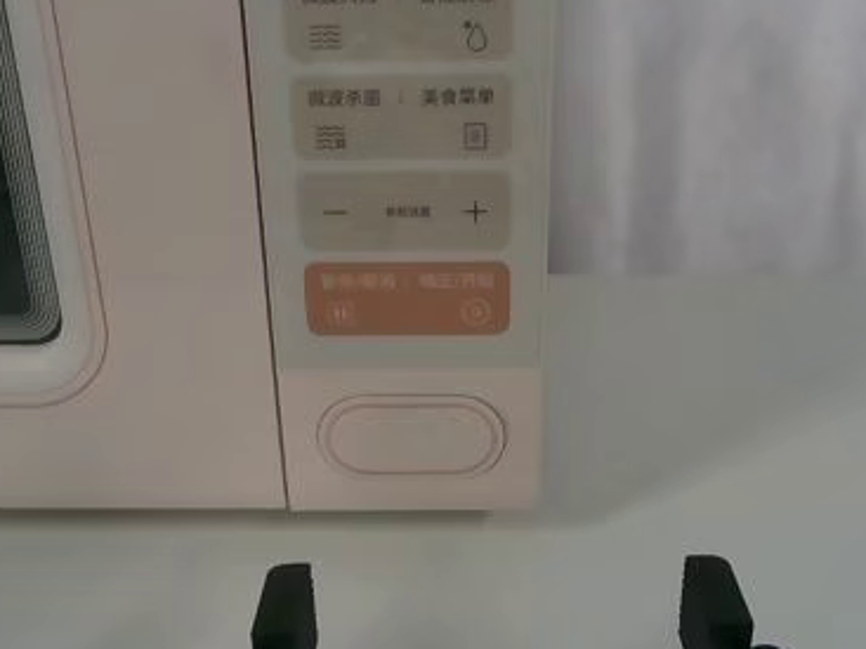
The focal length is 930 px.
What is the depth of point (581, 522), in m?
0.314
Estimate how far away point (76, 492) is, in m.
0.298
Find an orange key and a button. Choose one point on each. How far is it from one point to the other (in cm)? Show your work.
Orange key: at (409, 298), depth ≈ 26.7 cm
Button: at (414, 437), depth ≈ 28.6 cm
Offset across the image ≈ 4.3 cm
Depth offset = 28.6 - 26.7 = 1.9 cm
Distance = √(offset across the image² + depth offset²) = √(4.3² + 1.9²) = 4.7 cm
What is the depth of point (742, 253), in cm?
58.1
